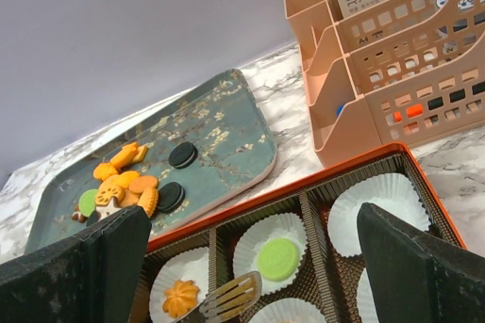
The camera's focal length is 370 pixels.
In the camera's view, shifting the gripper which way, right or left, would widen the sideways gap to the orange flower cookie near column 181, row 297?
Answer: right
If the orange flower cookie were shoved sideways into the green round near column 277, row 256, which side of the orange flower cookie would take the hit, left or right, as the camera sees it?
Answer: right
